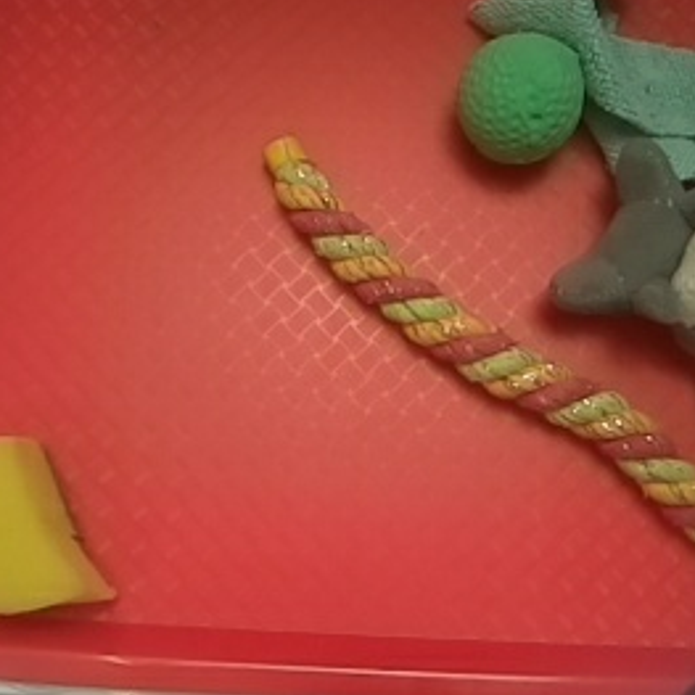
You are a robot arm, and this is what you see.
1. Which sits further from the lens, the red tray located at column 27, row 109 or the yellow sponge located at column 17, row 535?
The red tray.
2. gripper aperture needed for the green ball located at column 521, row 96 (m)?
0.038 m.
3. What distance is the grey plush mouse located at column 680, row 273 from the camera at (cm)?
25.7 cm.
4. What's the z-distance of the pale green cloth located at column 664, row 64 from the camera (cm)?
28.9 cm.
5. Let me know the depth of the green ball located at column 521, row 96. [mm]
261 mm.
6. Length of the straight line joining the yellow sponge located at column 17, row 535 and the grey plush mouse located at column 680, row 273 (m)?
0.213 m.
